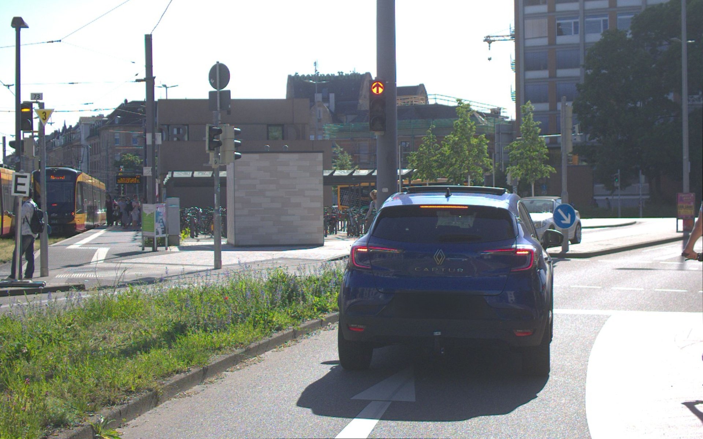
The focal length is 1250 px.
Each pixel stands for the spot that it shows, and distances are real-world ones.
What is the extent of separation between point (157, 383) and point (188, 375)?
74cm

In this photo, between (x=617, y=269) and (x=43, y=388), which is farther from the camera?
(x=617, y=269)

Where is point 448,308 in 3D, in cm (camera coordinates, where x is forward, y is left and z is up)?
(1016, -81, -75)

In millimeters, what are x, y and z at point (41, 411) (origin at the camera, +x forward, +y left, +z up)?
(7817, 1917, -1216)

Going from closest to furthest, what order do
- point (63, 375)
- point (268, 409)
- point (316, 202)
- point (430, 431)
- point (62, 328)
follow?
point (430, 431) < point (268, 409) < point (63, 375) < point (62, 328) < point (316, 202)

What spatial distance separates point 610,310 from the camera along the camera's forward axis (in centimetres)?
1676

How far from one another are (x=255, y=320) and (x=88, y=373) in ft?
13.3

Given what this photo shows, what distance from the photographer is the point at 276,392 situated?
976 cm

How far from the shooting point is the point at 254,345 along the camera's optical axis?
37.9 feet

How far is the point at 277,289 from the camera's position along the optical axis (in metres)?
14.4

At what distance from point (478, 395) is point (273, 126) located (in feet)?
218

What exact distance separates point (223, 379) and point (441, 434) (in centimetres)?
262

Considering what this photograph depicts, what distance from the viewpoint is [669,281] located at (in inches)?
858

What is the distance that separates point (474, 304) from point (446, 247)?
513 mm

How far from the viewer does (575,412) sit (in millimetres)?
8991

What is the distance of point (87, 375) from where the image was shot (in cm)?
923

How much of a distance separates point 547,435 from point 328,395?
2011mm

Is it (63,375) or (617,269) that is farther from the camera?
(617,269)

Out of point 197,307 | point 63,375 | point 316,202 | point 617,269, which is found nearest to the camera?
point 63,375

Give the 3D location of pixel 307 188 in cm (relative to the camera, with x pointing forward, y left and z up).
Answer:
(3798, 127, 80)

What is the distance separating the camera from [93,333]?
11965mm

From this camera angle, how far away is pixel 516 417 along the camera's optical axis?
8796mm

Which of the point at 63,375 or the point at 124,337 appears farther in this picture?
the point at 124,337
